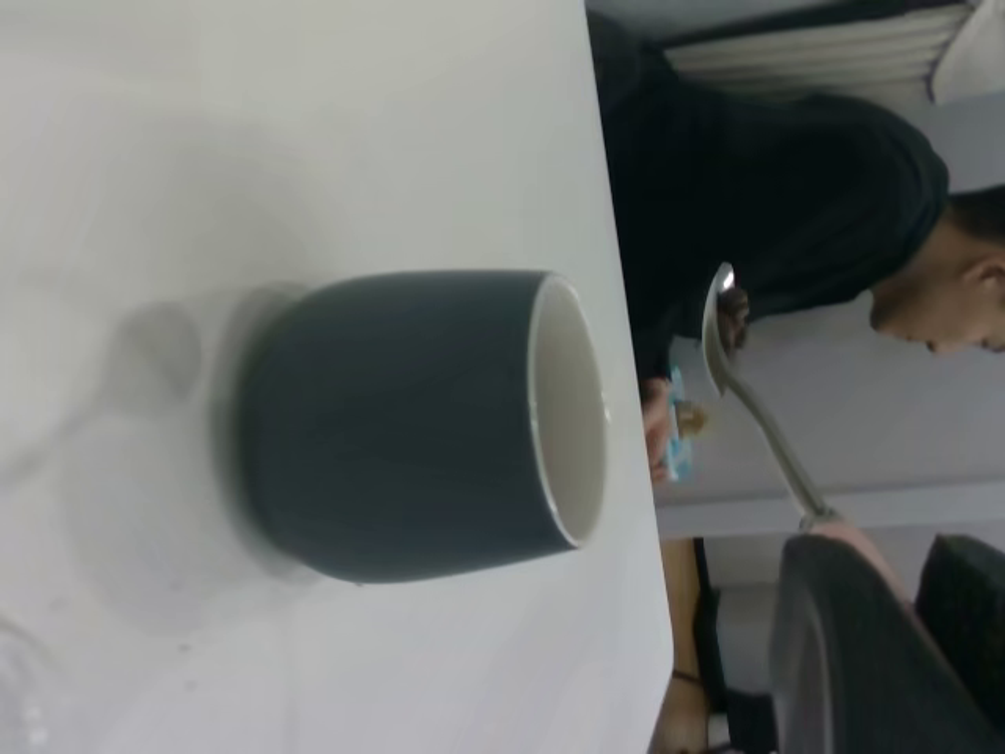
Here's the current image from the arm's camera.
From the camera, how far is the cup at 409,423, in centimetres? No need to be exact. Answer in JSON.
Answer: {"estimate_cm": 24}
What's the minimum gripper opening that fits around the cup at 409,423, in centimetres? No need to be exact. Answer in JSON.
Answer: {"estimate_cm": 11}
